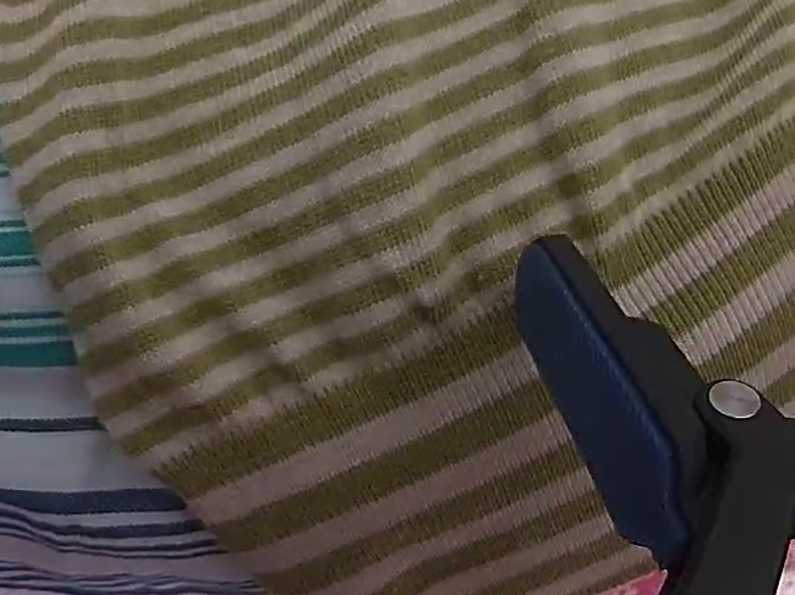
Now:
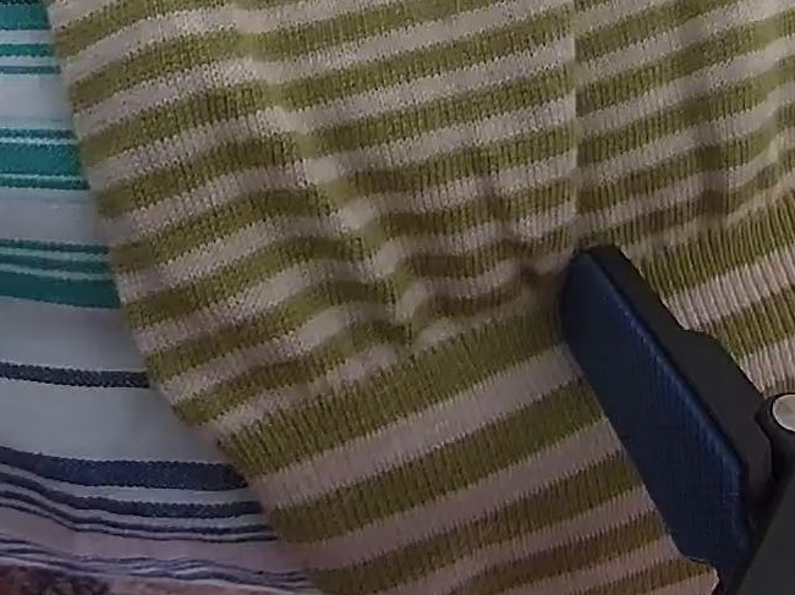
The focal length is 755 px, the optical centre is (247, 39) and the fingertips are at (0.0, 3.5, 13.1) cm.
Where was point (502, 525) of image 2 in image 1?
[417, 527]
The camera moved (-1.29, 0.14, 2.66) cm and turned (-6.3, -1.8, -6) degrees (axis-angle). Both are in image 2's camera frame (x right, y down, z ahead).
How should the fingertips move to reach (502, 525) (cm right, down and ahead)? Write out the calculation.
Same point in image 1: (417, 527)
Lens distortion: too large to triangulate
Depth ~ 8.6 cm
Right of the camera ~ 3.6 cm
Down from the camera ~ 6.8 cm
Offset = (right, down, depth) - fingertips = (3.6, 6.8, 8.6) - (0.0, 3.5, 13.1) = (3.6, 3.3, -4.5) cm
Would closing now pinch that exact spot? no
